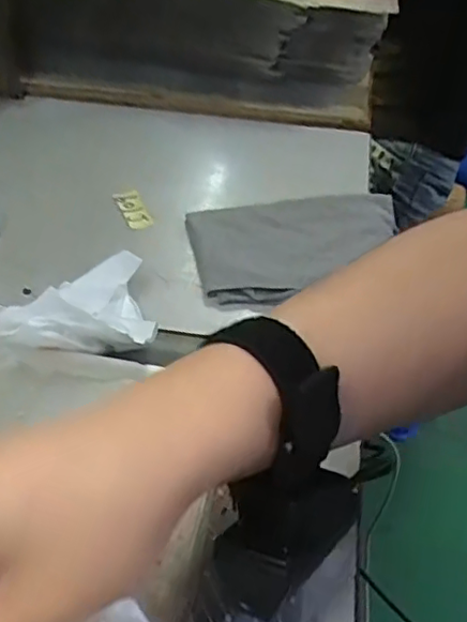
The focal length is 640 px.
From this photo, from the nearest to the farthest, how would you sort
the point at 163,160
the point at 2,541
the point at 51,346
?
1. the point at 2,541
2. the point at 51,346
3. the point at 163,160

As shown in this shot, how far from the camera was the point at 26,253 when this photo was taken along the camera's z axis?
1.655 ft

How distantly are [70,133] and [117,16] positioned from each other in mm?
151

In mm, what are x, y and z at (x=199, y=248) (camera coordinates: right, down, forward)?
(-28, -47, 511)

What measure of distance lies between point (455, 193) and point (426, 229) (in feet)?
4.324

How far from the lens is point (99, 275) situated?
44.4 centimetres

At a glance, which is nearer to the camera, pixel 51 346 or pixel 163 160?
pixel 51 346

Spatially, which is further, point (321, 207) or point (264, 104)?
point (264, 104)

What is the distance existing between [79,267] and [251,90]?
379 mm

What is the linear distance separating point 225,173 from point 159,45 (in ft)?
0.701

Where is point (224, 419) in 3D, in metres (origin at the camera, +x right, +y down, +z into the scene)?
(-0.003, 0.035, 0.204)

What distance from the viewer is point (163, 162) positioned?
2.093 ft

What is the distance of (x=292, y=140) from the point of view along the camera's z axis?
71.2 centimetres

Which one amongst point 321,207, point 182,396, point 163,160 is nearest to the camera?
point 182,396

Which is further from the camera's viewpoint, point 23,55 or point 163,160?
point 23,55

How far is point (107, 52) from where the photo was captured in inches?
29.72

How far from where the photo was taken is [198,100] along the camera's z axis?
2.550 ft

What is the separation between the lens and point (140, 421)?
203 mm

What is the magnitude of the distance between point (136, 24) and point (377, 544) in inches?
25.44

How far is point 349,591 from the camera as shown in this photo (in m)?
0.302

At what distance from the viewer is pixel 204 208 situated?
0.575m

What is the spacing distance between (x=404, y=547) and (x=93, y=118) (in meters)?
0.594

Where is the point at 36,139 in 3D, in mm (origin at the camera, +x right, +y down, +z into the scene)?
(-201, -171, 658)
